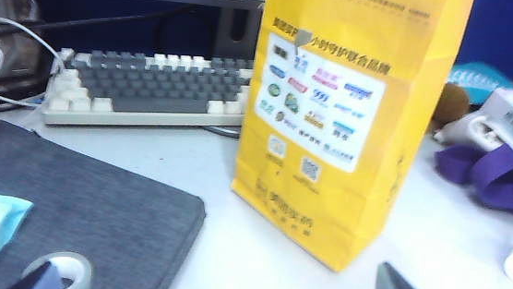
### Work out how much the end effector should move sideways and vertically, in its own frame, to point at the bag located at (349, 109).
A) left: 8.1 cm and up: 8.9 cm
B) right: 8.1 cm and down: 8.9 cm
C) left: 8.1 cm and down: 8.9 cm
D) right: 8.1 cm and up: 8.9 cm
B

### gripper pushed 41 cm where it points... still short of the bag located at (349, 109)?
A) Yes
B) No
B

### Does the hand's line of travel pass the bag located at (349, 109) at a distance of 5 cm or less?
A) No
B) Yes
A

